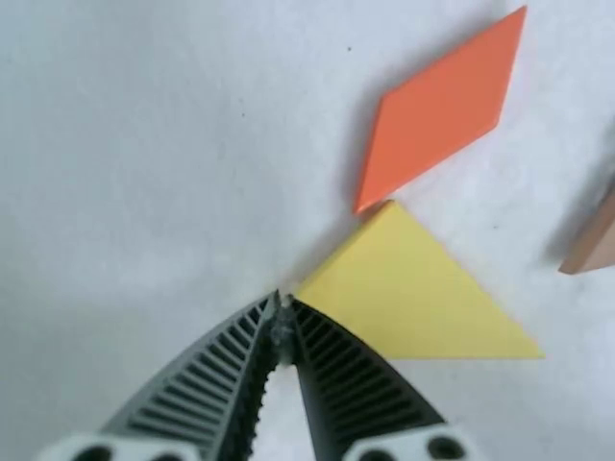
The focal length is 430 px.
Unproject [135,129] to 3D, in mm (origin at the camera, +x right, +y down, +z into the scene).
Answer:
(-53, -32, 134)

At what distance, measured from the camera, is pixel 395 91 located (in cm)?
12.4

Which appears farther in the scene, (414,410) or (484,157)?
(484,157)

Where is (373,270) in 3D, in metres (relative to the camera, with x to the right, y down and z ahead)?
(0.020, 0.011, 0.128)

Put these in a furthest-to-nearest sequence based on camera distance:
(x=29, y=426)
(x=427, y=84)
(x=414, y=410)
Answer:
(x=29, y=426) → (x=427, y=84) → (x=414, y=410)

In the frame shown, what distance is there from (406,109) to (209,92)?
0.059m

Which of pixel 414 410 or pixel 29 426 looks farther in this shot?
pixel 29 426

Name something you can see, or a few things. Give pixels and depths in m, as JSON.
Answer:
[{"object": "yellow triangle", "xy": [413, 299], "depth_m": 0.129}]

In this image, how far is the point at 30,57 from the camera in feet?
0.431

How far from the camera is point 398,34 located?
13.0cm

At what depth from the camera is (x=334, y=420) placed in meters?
0.088

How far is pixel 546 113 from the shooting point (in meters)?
0.132

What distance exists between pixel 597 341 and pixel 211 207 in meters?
0.131

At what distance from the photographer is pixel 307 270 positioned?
5.46 inches

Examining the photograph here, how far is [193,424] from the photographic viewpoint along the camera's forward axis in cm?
8.6

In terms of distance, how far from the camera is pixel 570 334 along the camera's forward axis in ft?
0.459

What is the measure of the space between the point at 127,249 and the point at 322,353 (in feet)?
0.240

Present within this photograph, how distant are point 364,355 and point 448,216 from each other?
2.25 inches
